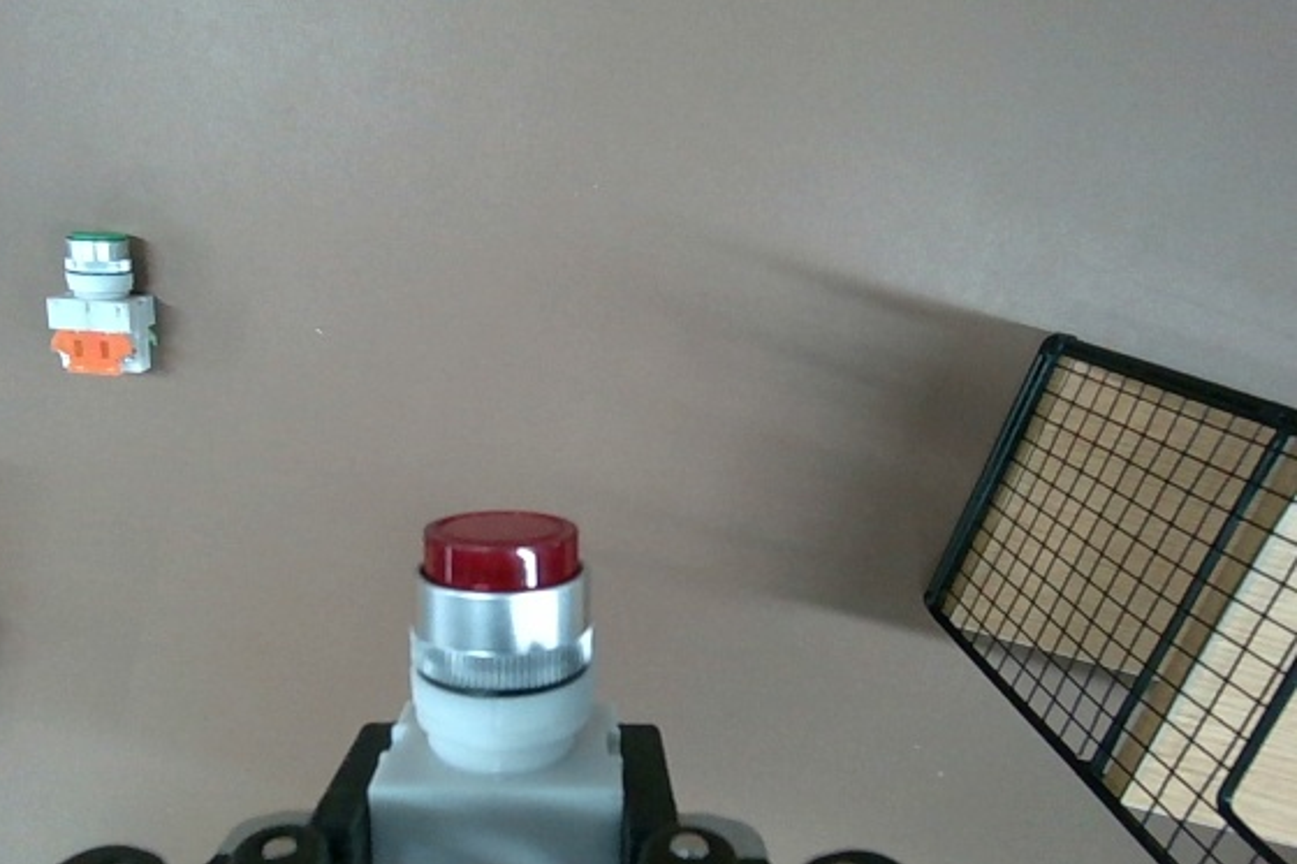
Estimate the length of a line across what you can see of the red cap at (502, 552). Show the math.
Actual span ≈ 2.2 cm
Edges: (424, 552), (577, 552)
Apparent span = 577 − 424 = 153 px
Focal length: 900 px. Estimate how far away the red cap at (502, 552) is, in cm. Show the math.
Distance = focal length × actual span ÷ apparent span = 900 × 2.2 ÷ 153 = 12.9 cm
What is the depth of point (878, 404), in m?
0.452
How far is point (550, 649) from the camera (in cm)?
12.9
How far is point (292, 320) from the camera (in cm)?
43.4
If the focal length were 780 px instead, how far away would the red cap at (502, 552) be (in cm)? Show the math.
Distance = focal length × actual span ÷ apparent span = 780 × 2.2 ÷ 153 = 11.2 cm
